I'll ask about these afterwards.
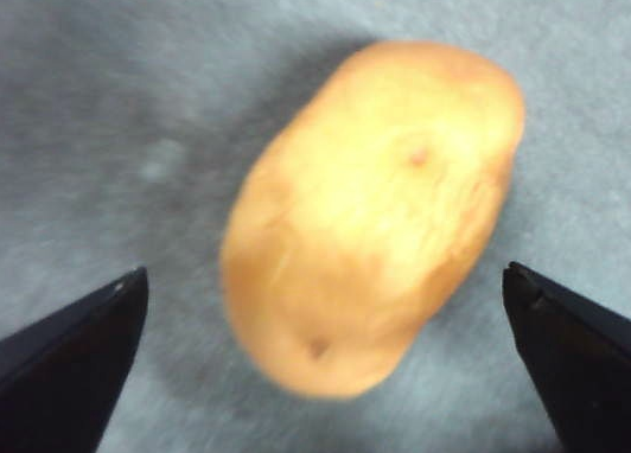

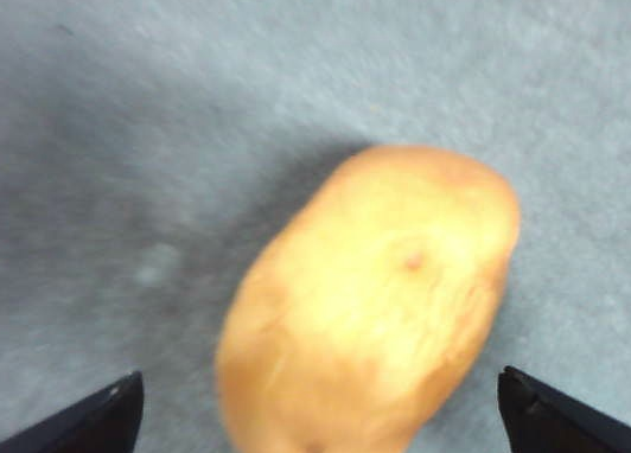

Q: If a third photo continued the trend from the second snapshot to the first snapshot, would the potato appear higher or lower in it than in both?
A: higher
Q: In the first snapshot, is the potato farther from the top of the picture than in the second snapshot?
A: no
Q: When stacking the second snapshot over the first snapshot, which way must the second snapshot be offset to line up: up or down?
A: up
